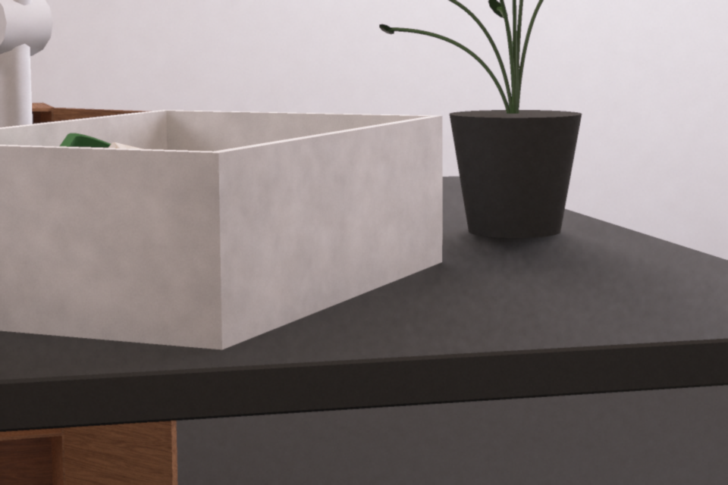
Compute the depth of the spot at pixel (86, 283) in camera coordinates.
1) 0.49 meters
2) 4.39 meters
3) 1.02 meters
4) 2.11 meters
3) 1.02 meters

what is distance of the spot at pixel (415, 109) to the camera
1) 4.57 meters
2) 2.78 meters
1) 4.57 meters

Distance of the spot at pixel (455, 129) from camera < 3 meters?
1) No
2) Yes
2) Yes

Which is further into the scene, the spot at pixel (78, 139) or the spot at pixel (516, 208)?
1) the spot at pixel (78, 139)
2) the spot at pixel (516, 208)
2) the spot at pixel (516, 208)

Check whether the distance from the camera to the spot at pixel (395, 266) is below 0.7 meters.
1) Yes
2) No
2) No

